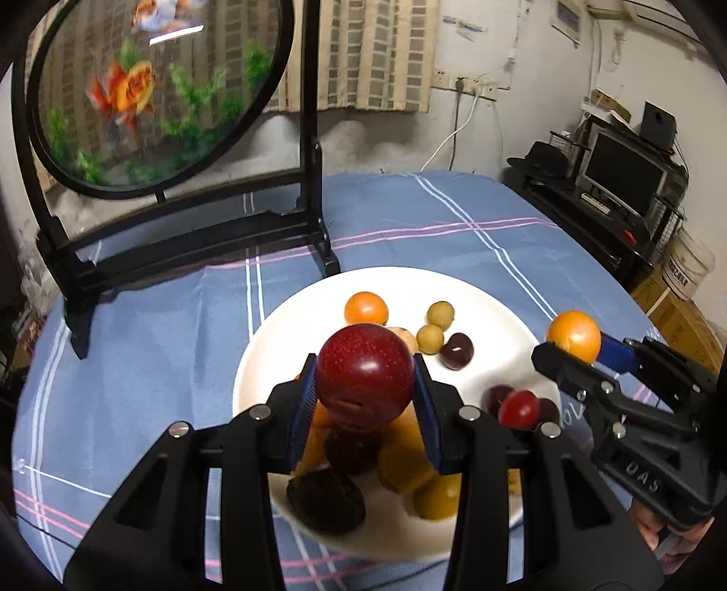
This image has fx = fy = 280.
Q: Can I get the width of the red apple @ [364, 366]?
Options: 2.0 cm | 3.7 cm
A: 3.7 cm
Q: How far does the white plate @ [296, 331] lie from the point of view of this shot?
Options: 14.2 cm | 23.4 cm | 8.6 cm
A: 23.4 cm
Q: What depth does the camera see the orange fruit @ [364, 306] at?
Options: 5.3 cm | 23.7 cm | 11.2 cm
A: 23.7 cm
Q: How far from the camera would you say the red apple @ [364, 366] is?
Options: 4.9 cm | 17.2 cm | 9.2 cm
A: 9.2 cm
